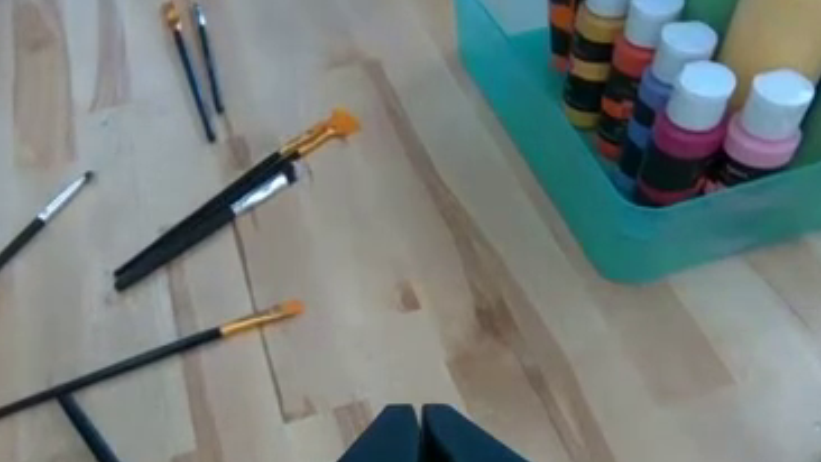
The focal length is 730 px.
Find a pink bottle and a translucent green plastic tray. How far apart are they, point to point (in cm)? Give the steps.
Pink bottle: at (689, 128), depth ≈ 34.7 cm
Translucent green plastic tray: at (644, 243), depth ≈ 36.2 cm
Offset in the image plane ≈ 5.6 cm
Depth offset = 36.2 - 34.7 = 1.5 cm
Straight-line distance = sqrt(offset in the image plane^2 + depth offset^2) = sqrt(5.6^2 + 1.5^2) = 5.8 cm
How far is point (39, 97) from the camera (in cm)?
52.3
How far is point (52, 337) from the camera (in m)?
0.397
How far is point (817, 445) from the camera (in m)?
0.334
